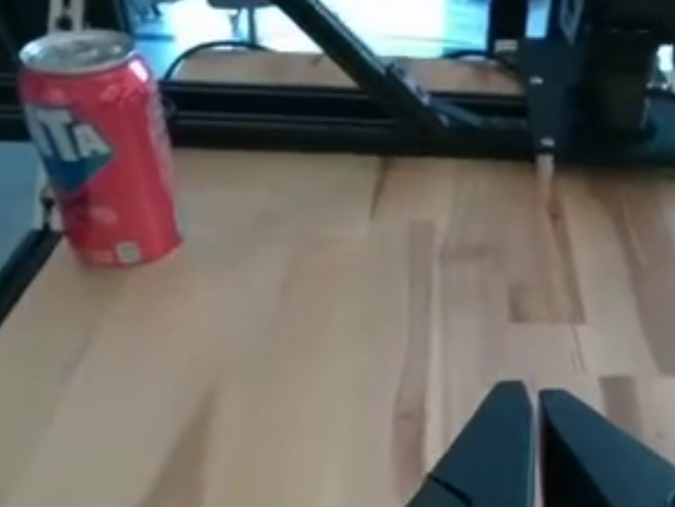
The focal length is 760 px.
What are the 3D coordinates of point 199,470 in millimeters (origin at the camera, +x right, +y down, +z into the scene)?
(-60, 97, 351)

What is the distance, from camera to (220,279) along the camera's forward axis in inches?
18.32

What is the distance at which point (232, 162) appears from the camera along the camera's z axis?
57.8 cm

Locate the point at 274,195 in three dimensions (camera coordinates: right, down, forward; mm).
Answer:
(-40, -40, 539)

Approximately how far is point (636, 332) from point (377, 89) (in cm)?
25.7

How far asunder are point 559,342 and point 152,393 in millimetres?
211

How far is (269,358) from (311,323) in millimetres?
33

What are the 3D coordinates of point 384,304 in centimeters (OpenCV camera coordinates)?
(2.8, 3.0, 43.6)

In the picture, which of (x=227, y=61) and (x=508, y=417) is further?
(x=227, y=61)

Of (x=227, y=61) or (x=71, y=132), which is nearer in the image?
(x=71, y=132)

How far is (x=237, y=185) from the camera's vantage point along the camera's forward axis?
1.803 ft

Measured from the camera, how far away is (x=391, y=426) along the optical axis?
0.363 metres

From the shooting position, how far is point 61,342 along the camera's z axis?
1.402 feet

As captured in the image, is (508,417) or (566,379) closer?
(508,417)

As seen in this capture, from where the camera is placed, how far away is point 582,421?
84 mm

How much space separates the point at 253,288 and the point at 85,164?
0.109m

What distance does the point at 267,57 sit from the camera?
0.714m

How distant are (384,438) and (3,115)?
16.38 inches

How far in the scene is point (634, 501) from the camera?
6.5cm

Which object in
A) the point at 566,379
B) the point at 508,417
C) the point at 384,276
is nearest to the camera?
the point at 508,417

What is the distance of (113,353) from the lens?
0.418 metres

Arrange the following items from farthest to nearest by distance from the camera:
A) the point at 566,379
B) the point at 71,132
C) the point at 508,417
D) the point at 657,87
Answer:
the point at 657,87 > the point at 71,132 > the point at 566,379 > the point at 508,417

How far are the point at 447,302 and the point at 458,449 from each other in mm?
360
